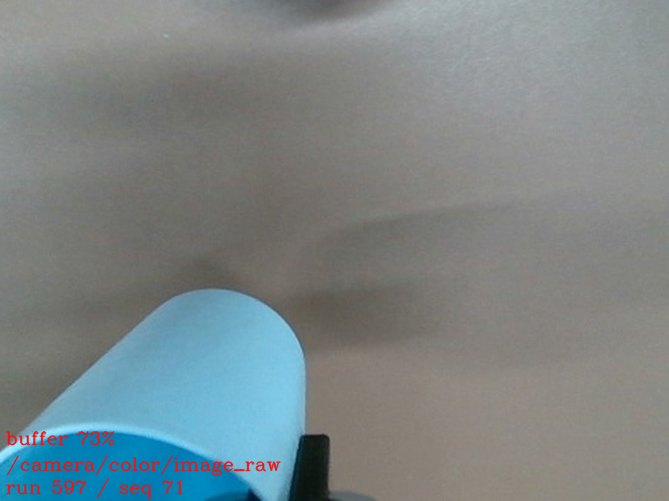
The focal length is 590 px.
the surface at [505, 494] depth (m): 0.292
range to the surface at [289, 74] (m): 0.228
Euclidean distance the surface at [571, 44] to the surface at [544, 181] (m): 0.053
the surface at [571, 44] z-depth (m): 0.220
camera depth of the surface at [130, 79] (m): 0.230
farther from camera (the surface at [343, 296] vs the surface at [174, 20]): surface at [343, 296]
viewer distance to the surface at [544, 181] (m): 0.238
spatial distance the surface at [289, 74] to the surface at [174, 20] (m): 0.048
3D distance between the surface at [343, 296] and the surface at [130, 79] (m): 0.125
